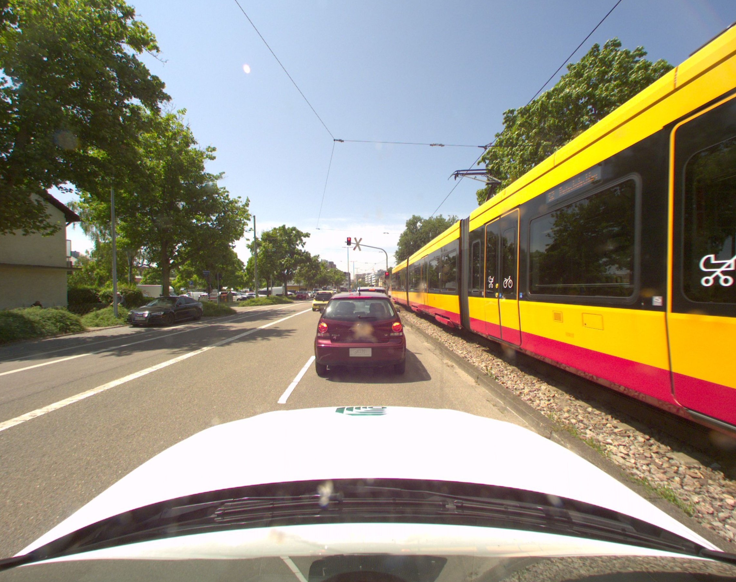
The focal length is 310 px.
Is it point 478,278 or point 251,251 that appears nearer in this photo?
point 478,278

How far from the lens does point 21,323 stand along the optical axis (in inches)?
427

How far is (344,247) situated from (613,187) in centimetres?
6289

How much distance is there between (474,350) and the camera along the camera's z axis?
7.79 m

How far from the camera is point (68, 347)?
9550 mm

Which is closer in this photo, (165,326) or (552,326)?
(552,326)

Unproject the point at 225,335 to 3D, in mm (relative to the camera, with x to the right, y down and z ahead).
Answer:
(-4879, 1494, 10555)

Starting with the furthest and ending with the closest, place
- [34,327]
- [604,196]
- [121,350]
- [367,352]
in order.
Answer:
[34,327]
[121,350]
[367,352]
[604,196]

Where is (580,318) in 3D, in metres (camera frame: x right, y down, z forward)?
(2.57, 0.33, 3.91)

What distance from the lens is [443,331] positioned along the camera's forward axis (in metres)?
11.3

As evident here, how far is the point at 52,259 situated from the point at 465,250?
24534mm

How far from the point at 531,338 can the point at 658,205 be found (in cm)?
296

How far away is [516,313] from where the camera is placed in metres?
5.52

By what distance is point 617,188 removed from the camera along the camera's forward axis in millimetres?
3349

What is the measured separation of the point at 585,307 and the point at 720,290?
55.3 inches

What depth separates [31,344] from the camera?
1014cm

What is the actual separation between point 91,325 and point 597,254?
19.3 meters

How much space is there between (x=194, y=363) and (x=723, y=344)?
24.5ft

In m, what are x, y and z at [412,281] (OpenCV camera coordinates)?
(2.42, -0.54, 17.53)

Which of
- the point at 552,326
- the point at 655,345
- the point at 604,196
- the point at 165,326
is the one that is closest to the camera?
the point at 655,345

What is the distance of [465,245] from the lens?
8.08m

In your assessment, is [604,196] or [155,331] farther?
[155,331]

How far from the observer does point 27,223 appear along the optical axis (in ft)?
35.9
